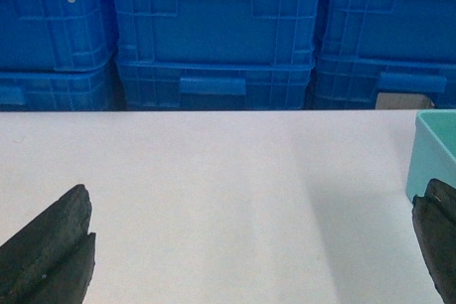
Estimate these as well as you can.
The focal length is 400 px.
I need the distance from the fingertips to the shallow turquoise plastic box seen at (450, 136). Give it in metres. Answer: 0.402
